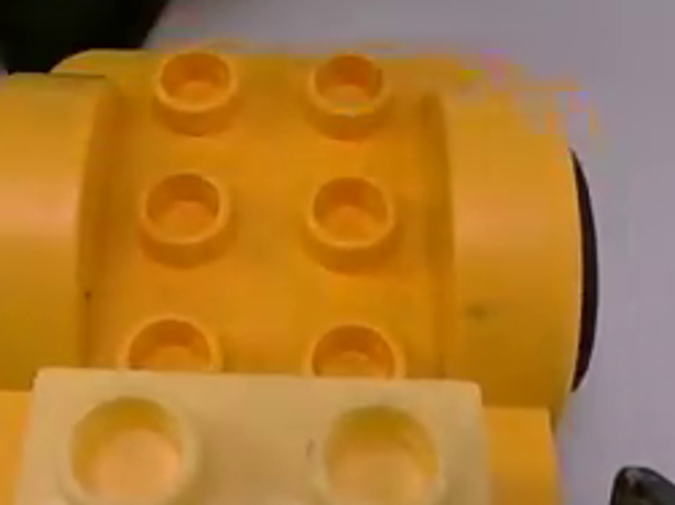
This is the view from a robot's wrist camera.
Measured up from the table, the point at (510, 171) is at 33 mm.
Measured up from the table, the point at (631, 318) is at 0 mm.
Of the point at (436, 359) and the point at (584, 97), the point at (436, 359) is higher.
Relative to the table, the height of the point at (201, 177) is 28 mm.
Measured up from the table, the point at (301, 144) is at 25 mm.
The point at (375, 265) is 25 mm above the table.
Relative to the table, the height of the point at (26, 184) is 33 mm.
